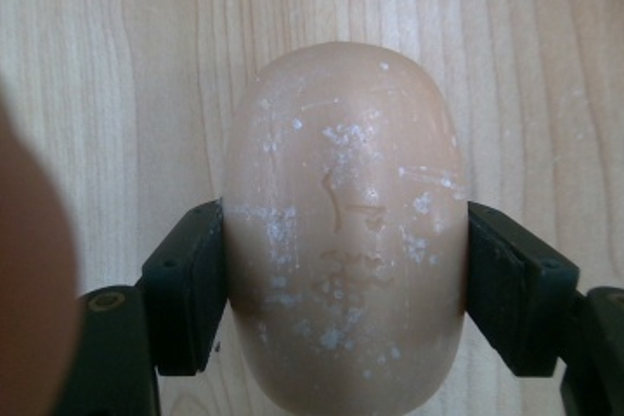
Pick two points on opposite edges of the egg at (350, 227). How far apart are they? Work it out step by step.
True span: about 5.3 cm
Edges: (224, 227), (467, 227)
Span in pixels = 467 - 224 = 243 px
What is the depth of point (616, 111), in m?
0.11
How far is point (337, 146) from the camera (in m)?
0.07
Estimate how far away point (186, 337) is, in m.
0.07
